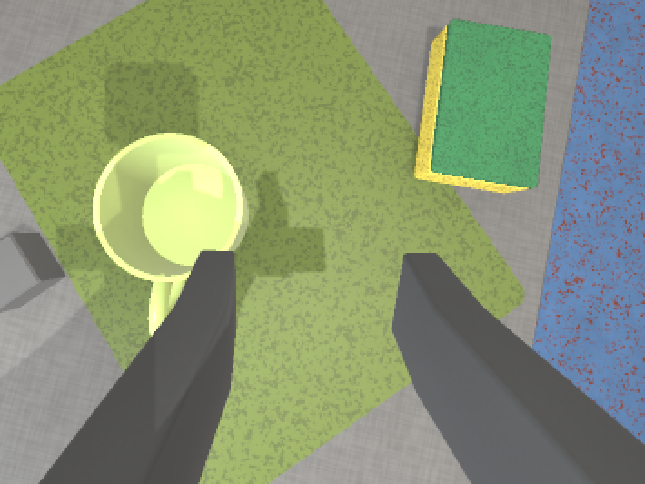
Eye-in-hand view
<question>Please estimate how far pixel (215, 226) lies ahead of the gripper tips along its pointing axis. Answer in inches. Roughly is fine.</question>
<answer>About 7 inches.</answer>
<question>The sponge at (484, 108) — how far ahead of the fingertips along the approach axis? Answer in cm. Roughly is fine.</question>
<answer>About 19 centimetres.</answer>
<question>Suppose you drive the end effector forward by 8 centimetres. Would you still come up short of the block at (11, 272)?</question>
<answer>Yes.</answer>
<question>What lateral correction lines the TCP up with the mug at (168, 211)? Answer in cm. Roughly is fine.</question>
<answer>8 centimetres to the left.</answer>
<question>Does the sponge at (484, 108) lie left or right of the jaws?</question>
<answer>Right.</answer>
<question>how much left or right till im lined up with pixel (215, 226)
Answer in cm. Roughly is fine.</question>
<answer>5 centimetres to the left.</answer>
